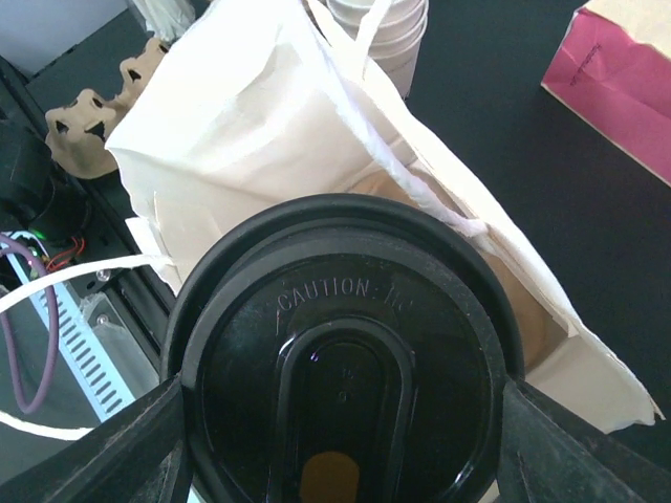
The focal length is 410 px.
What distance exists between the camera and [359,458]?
0.295 feet

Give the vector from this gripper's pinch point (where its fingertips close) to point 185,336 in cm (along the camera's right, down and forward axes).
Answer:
(-3.8, -1.3, 0.3)

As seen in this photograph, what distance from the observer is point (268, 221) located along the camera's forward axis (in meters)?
0.098

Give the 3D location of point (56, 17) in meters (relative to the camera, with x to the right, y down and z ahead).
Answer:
(-0.402, -0.344, 0.593)

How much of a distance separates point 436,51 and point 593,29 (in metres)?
0.172

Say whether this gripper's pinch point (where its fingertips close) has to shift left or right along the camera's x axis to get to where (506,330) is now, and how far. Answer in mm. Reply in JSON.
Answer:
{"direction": "right", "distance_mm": 40}

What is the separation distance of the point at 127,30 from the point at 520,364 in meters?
0.670

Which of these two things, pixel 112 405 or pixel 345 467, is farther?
pixel 112 405

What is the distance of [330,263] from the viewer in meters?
0.088

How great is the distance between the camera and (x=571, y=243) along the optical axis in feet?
1.307

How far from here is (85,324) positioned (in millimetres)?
435

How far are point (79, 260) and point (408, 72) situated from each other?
405 mm

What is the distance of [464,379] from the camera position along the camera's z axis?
0.089m

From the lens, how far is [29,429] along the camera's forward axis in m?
0.406

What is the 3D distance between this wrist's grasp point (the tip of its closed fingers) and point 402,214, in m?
0.045

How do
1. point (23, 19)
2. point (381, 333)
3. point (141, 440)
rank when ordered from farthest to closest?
point (23, 19), point (381, 333), point (141, 440)

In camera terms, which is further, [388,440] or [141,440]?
[388,440]

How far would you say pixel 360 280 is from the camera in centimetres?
8.8

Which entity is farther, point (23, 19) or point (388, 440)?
point (23, 19)

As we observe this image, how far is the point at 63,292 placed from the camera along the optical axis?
0.451m

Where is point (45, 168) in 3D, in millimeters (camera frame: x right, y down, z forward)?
(-273, -81, 388)

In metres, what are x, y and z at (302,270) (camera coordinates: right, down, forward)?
(-0.006, 0.004, 0.088)

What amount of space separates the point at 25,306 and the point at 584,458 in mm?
547

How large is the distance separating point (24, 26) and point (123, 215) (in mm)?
356

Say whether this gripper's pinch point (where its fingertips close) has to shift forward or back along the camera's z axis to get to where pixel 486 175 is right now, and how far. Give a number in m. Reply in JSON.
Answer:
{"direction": "forward", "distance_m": 0.337}

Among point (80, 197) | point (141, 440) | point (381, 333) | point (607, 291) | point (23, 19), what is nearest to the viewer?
point (141, 440)

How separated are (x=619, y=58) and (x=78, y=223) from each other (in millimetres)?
559
